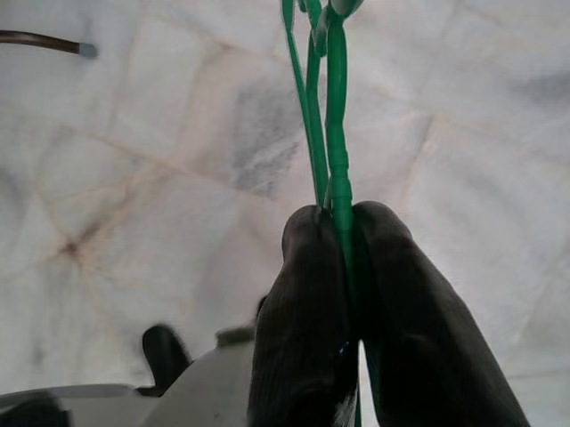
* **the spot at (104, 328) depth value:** 664 mm.
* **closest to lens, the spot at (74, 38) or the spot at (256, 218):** The spot at (256, 218).
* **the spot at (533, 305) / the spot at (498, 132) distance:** 301 mm.
